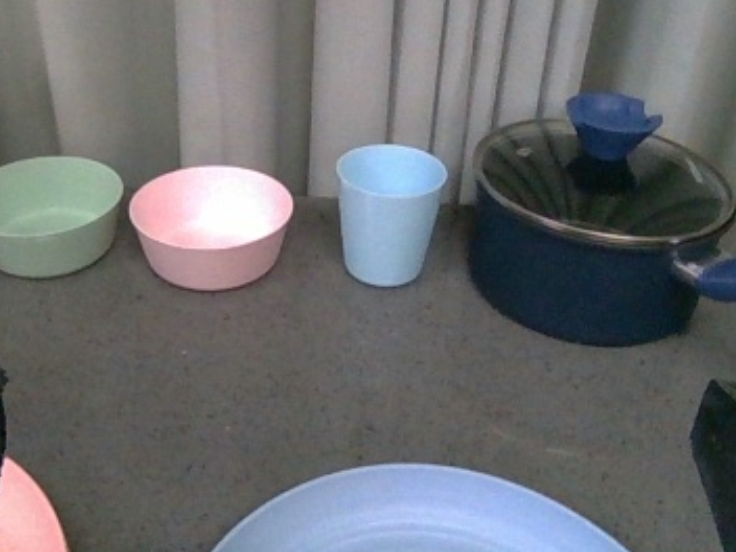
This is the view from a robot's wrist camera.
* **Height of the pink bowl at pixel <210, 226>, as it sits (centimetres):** 4.2
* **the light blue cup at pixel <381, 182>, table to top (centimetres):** 8.0
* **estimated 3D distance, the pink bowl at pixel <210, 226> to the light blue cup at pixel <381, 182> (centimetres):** 13.5
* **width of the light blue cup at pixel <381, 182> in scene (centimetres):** 6.4
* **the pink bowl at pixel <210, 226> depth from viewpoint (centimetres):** 64.3
